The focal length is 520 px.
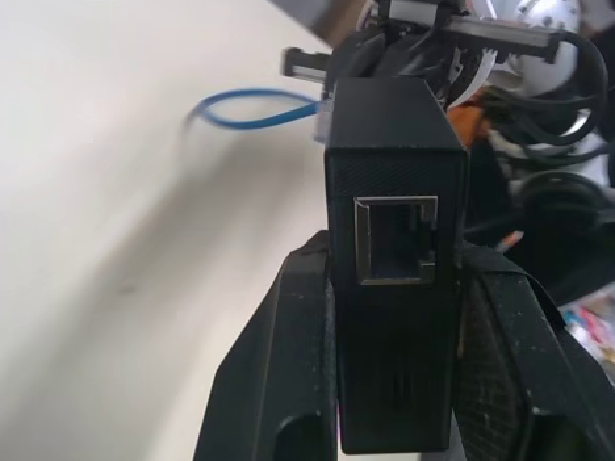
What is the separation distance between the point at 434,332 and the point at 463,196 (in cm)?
2.2

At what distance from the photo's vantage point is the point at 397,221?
0.253ft

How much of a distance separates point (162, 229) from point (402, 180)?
0.218 meters

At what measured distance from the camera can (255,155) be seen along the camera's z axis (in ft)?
1.215

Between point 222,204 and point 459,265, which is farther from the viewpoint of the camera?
point 222,204

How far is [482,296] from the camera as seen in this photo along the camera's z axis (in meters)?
0.074

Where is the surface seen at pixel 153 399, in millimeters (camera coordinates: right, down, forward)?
(-60, 66, 208)

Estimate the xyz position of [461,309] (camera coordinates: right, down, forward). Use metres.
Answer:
(0.025, 0.013, 0.081)

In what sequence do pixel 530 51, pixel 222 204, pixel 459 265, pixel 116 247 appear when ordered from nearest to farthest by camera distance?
pixel 459 265 → pixel 530 51 → pixel 116 247 → pixel 222 204

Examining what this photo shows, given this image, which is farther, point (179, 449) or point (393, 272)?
point (179, 449)

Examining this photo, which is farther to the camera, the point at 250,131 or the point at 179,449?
the point at 250,131

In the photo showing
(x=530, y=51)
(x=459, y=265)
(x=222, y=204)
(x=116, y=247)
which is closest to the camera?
(x=459, y=265)

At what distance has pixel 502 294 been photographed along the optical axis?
0.073 metres

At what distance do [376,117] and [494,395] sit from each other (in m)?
0.048

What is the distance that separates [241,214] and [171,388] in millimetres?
127

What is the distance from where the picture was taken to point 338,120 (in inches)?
3.44

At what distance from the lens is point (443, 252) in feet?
0.254

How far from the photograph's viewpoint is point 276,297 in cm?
7.8

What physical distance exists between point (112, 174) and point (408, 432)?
23.4 centimetres

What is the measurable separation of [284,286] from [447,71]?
0.518ft

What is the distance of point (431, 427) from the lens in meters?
0.089

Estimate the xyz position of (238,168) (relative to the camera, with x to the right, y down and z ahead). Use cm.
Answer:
(-4.5, -4.1, 34.8)

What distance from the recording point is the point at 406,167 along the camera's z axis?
75 millimetres
